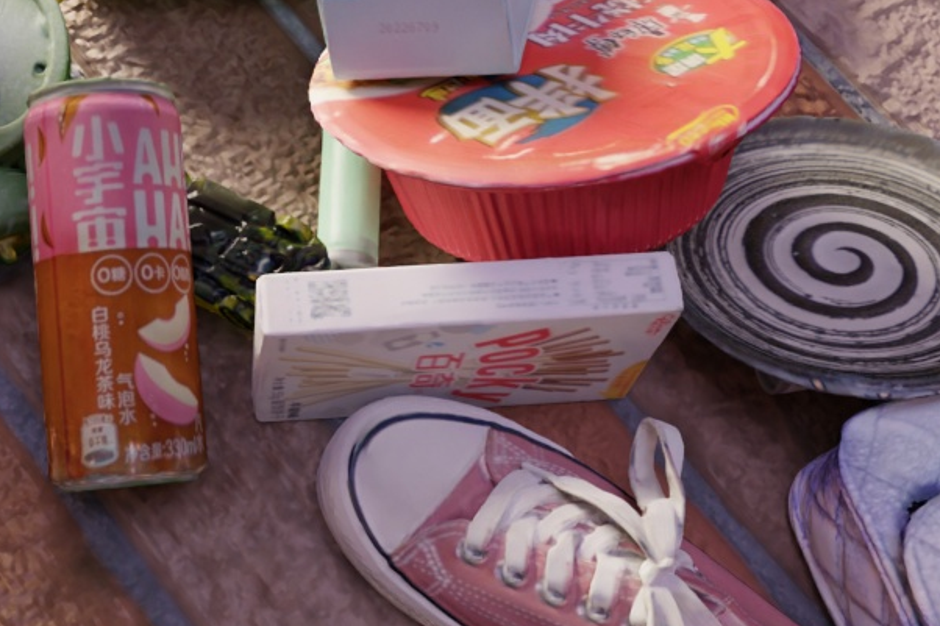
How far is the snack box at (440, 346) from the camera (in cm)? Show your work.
Opposite edges: (253, 349), (676, 322)
Physical size ≈ 16.3 cm
Size in the image = √((676 - 253)² + (349 - 322)²) = 424 px
Focal length ≈ 1430 px
Distance = focal length × physical size / size in the image = 1430 × 16.3 / 424 = 55.0 cm
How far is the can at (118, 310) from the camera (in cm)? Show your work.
Opposite edges: (99, 79), (128, 485)
Physical size ≈ 15.1 cm
Size in the image = √((128 - 99)² + (485 - 79)²) = 407 px
Distance = focal length × physical size / size in the image = 1430 × 15.1 / 407 = 53.1 cm
